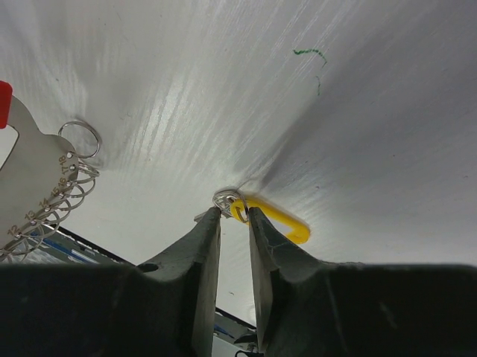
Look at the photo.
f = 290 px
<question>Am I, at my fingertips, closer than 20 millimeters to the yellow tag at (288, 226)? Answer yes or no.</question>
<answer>No.</answer>
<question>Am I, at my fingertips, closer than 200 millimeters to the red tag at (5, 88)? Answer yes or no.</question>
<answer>Yes.</answer>
